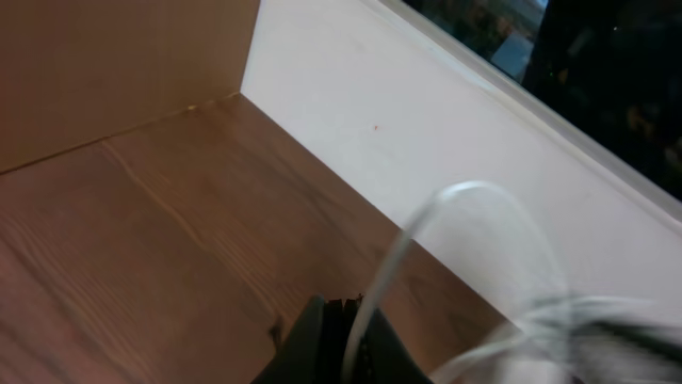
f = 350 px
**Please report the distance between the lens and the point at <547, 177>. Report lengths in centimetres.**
approx. 57.9cm

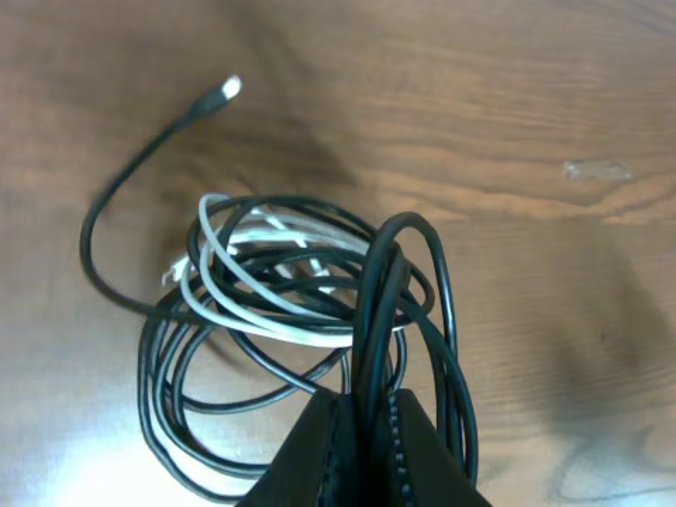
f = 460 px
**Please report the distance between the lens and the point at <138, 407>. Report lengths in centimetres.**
approx. 24.5cm

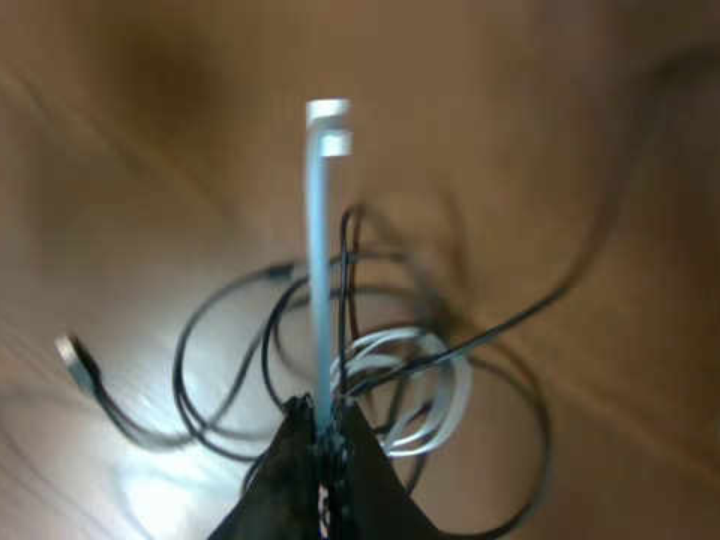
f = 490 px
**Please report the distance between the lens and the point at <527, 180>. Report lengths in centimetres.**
approx. 36.5cm

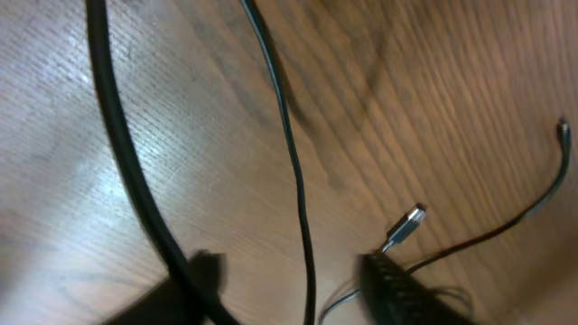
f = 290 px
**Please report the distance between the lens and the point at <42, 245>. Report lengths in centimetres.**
approx. 21.2cm

